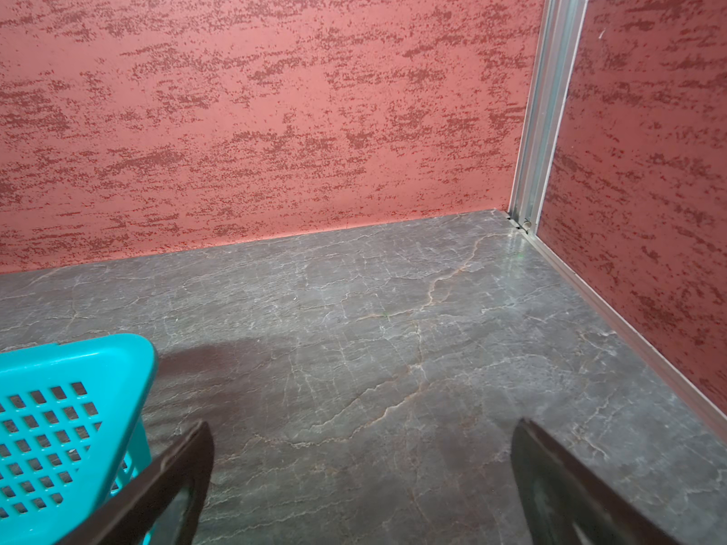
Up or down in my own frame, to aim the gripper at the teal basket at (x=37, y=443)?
down
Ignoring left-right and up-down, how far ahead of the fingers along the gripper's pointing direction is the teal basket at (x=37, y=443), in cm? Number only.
5.2
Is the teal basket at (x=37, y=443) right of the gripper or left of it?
left
